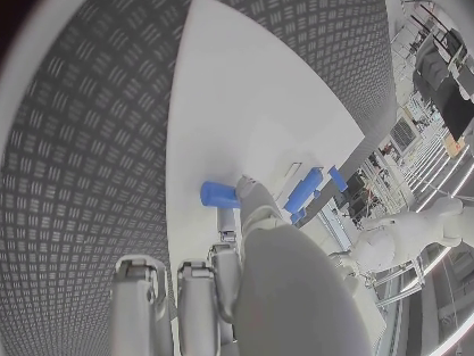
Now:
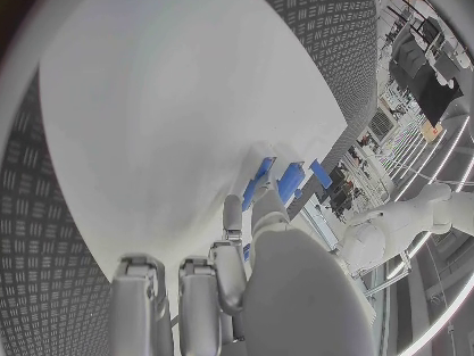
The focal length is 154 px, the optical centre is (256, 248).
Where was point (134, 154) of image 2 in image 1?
[213, 150]
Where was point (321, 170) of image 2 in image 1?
[338, 175]
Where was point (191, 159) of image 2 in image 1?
[244, 159]
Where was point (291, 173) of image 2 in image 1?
[311, 176]
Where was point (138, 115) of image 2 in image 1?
[221, 127]
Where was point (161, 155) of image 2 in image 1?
[228, 153]
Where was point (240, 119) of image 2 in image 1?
[278, 135]
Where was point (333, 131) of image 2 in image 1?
[350, 142]
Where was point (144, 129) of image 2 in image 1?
[223, 135]
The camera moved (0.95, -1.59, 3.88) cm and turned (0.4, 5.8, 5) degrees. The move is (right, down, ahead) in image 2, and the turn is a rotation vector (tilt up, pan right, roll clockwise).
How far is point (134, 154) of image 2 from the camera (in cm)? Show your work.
In image 1: (213, 150)
Lens distortion: too large to triangulate
Depth: about 4.7 cm
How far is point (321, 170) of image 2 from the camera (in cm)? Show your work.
In image 1: (338, 175)
Lens distortion: too large to triangulate
Depth: about 22.9 cm
